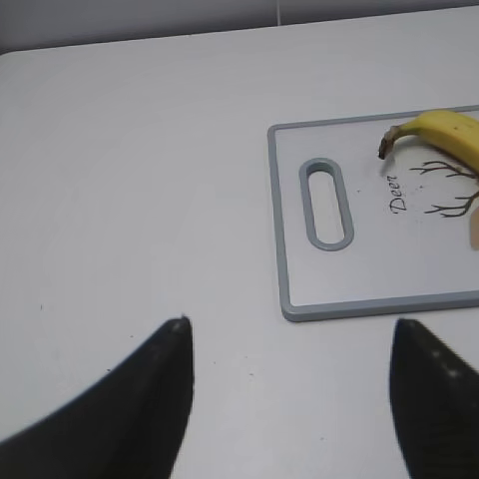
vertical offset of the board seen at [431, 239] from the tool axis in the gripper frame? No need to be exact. Down: 3 inches.
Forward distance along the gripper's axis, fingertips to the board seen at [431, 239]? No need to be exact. 11 inches.
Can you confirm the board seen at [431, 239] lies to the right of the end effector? Yes.
